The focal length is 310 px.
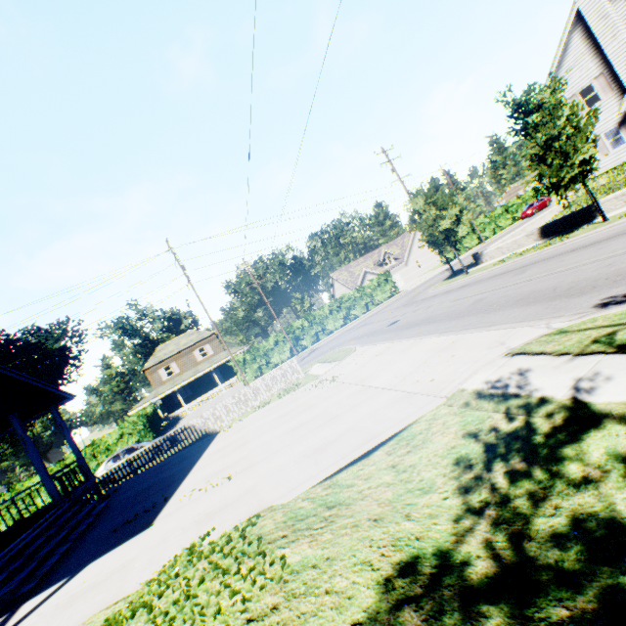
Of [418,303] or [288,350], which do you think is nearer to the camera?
[418,303]

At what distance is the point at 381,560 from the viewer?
3.10 m

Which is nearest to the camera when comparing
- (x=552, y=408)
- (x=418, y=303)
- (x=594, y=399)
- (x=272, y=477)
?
(x=594, y=399)

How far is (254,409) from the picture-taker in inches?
696

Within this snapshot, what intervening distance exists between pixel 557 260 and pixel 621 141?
18674 mm

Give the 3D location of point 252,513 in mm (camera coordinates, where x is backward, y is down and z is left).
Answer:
(-5570, 3560, 1071)

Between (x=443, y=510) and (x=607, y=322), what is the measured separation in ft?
16.0

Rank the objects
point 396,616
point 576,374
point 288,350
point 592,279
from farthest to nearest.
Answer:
point 288,350 → point 592,279 → point 576,374 → point 396,616

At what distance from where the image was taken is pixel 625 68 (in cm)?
1991

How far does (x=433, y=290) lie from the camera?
24.1 metres

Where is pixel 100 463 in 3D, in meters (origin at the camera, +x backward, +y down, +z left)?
(-28.69, 13.76, 19.50)

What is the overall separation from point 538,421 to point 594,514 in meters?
1.72

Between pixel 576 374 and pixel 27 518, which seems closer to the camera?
pixel 576 374

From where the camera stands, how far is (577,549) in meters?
2.71

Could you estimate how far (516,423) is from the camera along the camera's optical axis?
4.69m

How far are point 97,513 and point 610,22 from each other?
36335mm

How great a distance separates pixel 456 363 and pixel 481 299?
6.47 meters

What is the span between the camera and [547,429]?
4227 mm

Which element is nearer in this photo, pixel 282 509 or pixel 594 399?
pixel 594 399

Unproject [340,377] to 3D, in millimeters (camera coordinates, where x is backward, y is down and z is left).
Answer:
(-13656, 2795, -1216)

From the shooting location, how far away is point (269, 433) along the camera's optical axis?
1012 cm

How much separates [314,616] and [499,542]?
6.28 feet

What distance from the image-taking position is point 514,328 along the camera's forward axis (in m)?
8.16
